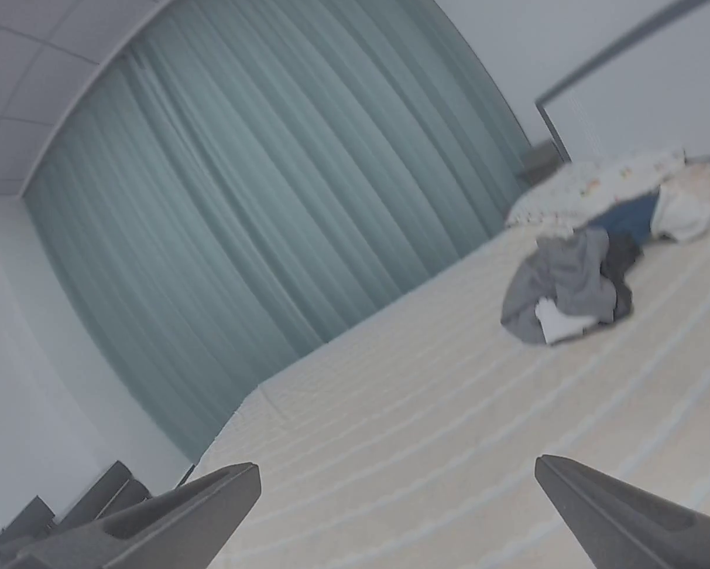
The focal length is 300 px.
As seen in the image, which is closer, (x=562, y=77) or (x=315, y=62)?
(x=562, y=77)

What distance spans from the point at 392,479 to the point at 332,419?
32.7 centimetres

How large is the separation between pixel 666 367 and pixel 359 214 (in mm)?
1563

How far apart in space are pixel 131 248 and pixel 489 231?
232.0cm

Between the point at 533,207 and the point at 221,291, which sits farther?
the point at 221,291

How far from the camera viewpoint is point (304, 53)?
1.533m

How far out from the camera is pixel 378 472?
1.418 ft

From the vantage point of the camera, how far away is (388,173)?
1.632 meters

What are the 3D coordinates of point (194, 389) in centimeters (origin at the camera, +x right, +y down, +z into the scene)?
(-118.5, 73.5, 202.3)

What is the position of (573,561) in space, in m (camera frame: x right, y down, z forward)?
(0.184, 0.236, 0.156)

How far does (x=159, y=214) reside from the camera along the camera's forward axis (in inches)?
71.13

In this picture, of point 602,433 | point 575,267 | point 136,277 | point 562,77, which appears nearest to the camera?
point 602,433

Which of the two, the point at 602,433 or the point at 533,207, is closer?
the point at 602,433

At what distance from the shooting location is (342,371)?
3.252 ft

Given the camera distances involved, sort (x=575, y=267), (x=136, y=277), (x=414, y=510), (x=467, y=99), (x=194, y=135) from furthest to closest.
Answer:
(x=136, y=277), (x=194, y=135), (x=467, y=99), (x=575, y=267), (x=414, y=510)

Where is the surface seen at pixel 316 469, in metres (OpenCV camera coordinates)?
(-0.083, 0.363, 0.542)

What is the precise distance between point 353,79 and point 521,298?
158.6 centimetres

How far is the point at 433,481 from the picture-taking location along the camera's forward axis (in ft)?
1.148

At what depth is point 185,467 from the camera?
2.065 m

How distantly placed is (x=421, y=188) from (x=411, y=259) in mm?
403

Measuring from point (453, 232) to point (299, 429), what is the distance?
133.0 cm

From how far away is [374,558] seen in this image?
0.934ft

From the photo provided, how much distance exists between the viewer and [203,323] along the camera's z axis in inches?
75.43
